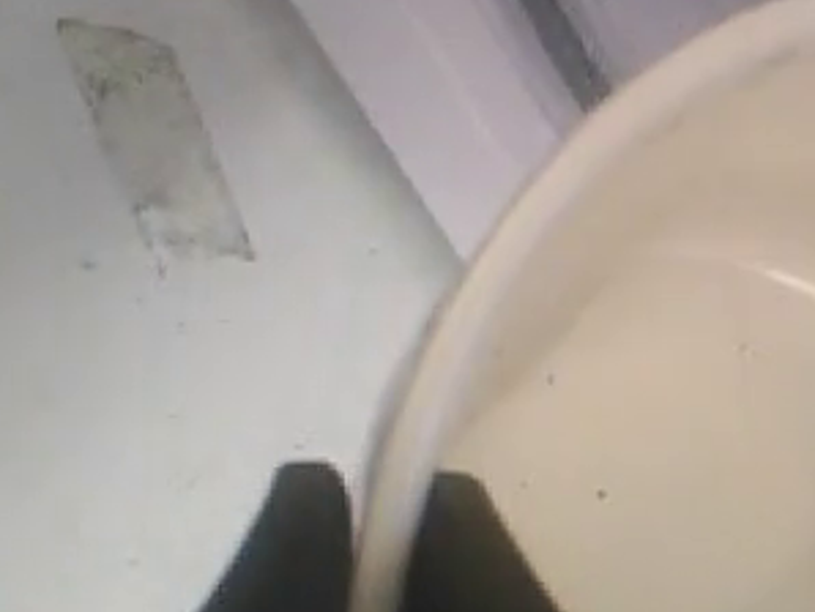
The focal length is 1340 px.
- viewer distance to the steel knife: Not visible.
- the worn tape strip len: 47 mm.
